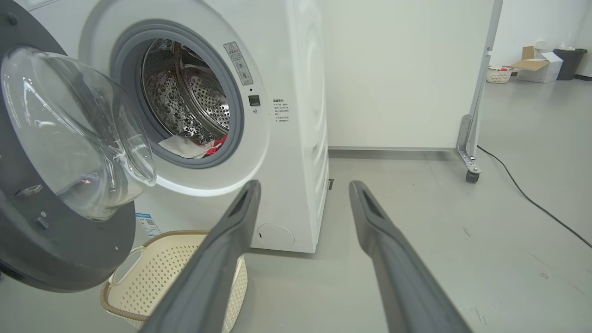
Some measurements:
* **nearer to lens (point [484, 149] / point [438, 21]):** point [438, 21]
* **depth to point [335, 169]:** 43.3 in
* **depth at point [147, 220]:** 27.1 in
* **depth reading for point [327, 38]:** 31.2 in
